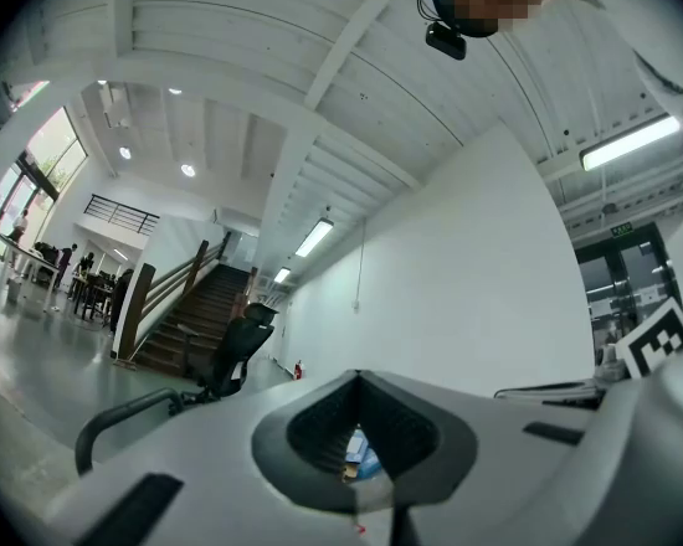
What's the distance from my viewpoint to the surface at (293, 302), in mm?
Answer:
I'd estimate 4647 millimetres.
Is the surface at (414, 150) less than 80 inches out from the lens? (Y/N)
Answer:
Y
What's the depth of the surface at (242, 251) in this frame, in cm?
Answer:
It's 491.2 centimetres away.
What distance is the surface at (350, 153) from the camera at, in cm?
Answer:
It's 165.0 centimetres away.
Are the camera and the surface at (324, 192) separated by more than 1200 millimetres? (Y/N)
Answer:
Y
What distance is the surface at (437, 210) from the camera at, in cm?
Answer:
Its depth is about 138.9 centimetres.
